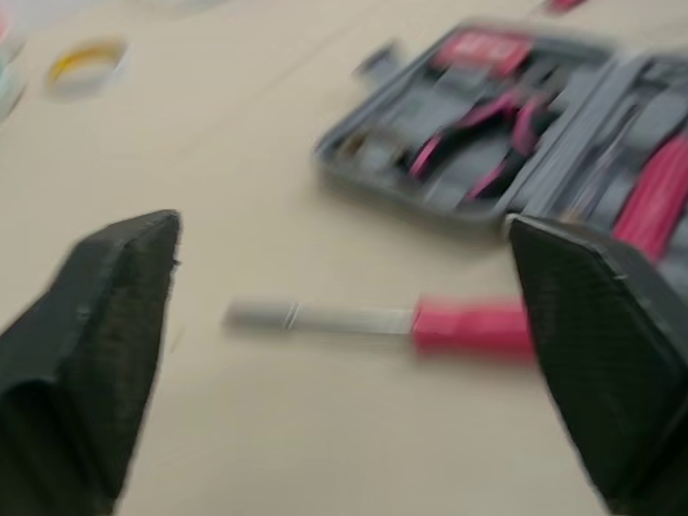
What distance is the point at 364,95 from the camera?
1.291ft

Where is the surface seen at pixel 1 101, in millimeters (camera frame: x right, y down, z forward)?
(-316, -145, 450)

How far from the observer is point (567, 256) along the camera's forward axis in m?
0.079

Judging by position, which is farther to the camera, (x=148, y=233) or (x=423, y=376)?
(x=423, y=376)

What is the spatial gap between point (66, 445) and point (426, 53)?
1.241ft

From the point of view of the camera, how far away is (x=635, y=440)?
0.067 m

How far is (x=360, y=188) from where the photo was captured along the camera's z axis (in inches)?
11.92

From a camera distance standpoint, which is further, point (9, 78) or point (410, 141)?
point (9, 78)

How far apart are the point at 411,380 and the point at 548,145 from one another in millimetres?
157

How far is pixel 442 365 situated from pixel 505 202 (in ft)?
0.305

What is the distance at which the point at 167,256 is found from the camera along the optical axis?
91mm

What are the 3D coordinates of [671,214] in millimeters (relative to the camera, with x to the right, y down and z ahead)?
(146, -20, 231)

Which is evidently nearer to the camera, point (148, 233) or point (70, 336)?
point (70, 336)

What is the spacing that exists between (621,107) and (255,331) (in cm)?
24.1

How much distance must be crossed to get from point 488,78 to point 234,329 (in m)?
0.245

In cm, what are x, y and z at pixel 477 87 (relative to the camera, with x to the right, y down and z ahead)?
(9.0, -11.6, 34.7)

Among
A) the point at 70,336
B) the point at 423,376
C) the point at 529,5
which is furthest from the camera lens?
the point at 529,5

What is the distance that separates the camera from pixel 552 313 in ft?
0.279

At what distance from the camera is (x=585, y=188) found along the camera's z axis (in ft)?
0.841

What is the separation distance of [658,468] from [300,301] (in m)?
0.191

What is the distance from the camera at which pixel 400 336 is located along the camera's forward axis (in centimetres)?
22.5

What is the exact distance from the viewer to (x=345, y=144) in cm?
31.9

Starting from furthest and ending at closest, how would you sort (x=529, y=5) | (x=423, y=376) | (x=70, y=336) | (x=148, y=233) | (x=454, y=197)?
1. (x=529, y=5)
2. (x=454, y=197)
3. (x=423, y=376)
4. (x=148, y=233)
5. (x=70, y=336)
